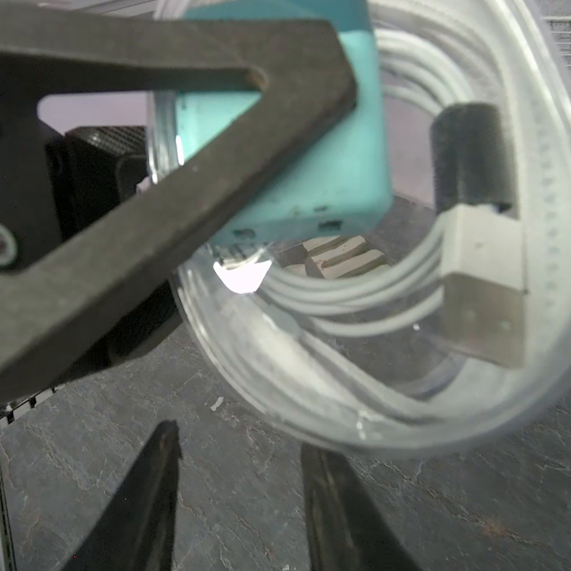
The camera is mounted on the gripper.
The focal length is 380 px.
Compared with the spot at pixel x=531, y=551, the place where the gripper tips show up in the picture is higher.
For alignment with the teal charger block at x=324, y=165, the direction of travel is right.
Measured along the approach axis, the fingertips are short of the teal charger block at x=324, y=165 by 1 centimeter.
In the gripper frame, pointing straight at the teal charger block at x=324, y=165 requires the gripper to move up.
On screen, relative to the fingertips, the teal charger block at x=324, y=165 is higher.
